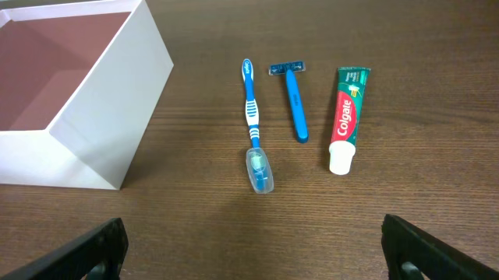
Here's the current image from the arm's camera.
in-plane offset from the gripper axis to the blue razor at (286, 68)	Right 2 inches, up 1 inch.
lateral correction for the toothpaste tube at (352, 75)	Right.
finger-to-blue toothbrush at (257, 162) gap	5 inches.
